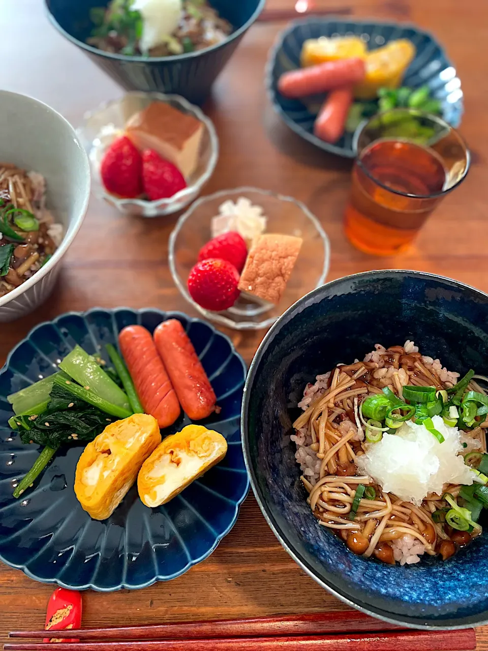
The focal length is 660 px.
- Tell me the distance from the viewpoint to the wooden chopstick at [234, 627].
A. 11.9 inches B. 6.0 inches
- A. 11.9 inches
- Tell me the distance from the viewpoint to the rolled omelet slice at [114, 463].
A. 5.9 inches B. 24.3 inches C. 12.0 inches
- C. 12.0 inches
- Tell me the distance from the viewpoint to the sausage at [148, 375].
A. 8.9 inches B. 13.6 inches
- B. 13.6 inches
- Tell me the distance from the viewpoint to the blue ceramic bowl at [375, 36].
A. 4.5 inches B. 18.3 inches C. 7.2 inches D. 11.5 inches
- B. 18.3 inches
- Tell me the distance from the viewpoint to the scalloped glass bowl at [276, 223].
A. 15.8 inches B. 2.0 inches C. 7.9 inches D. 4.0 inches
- A. 15.8 inches
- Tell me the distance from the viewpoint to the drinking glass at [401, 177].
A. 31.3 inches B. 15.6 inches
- B. 15.6 inches
